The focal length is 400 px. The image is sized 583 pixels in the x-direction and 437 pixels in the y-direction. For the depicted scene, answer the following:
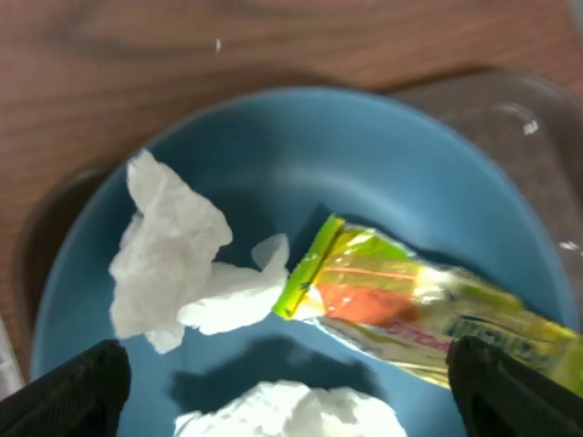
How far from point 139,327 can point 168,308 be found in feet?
0.035

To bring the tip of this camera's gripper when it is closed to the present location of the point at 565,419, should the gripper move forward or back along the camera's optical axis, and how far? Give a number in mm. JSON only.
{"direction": "back", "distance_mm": 36}

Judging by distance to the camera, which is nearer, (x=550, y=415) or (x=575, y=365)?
(x=550, y=415)

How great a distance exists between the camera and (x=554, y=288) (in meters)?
0.158

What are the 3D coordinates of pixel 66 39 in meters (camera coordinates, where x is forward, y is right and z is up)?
(0.209, -0.121, 0.096)

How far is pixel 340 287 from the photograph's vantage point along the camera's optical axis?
182 millimetres

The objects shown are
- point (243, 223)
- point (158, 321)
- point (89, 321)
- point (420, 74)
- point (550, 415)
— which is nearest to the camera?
point (550, 415)

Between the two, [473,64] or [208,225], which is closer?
[208,225]

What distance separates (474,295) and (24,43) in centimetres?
25.9

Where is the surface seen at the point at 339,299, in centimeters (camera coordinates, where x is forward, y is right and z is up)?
(18.1, 2.2, -3.7)

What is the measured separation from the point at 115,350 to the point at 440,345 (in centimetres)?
13.3

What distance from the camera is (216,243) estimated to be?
139 mm

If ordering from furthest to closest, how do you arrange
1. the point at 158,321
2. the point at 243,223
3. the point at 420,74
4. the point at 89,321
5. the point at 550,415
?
the point at 420,74
the point at 243,223
the point at 89,321
the point at 158,321
the point at 550,415

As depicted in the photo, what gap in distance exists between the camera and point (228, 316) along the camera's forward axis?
0.551ft

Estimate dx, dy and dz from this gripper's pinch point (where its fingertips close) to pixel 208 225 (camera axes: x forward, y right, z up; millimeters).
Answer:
(38, -26, 32)

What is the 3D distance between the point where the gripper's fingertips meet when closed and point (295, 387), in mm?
75

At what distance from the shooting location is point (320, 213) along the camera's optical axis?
20.0 cm

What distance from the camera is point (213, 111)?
6.18 inches

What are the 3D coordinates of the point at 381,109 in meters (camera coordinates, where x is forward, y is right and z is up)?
(0.168, 0.038, 0.046)

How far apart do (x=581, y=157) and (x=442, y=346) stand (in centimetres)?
14.5

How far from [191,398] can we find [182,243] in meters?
0.091

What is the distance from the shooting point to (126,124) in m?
0.203

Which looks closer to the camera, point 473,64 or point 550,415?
point 550,415

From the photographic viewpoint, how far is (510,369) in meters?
0.075

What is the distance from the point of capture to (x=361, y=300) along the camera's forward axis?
0.181 meters

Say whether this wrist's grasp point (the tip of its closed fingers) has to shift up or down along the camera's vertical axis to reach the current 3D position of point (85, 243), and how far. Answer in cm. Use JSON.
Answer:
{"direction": "up", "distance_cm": 2.5}

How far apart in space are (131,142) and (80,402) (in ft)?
0.505
